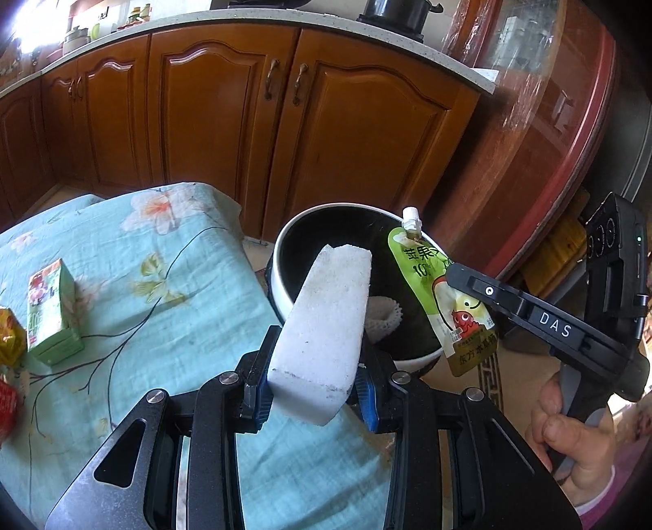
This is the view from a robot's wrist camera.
Prompt: i need the depth for the spot at (529, 275)
Measure in mm. Roughly is fine.
Response: 688

Prompt: From the camera's point of view, which is nearer: the spot at (408, 272) or the spot at (226, 277)?
Response: spot at (408, 272)

Prompt: How far is the spot at (181, 330) from where the picture was taken (mm)? Roughly is fine.
Response: 170

Prompt: Tell me the distance from the viewpoint to the spot at (364, 261). Measure in mm. Roughly is fine.
Response: 120

